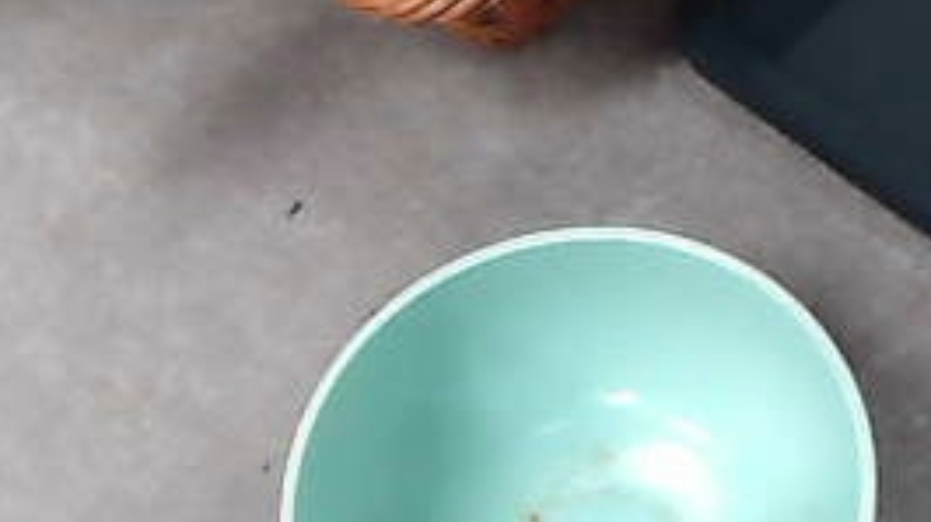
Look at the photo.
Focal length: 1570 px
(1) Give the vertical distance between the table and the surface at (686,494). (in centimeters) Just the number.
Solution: 0.0
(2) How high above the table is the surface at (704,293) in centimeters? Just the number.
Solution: 4.0
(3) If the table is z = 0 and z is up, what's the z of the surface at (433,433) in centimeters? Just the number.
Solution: 2.4
